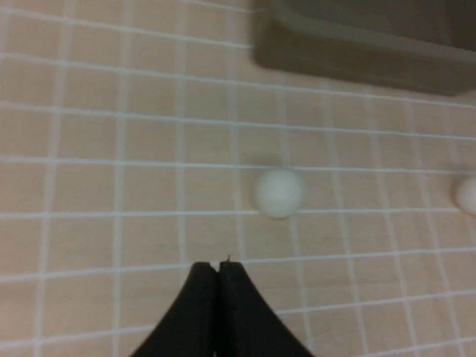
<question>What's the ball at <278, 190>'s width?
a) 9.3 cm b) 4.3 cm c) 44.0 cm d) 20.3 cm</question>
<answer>b</answer>
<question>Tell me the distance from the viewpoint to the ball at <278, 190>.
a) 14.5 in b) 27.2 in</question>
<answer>a</answer>
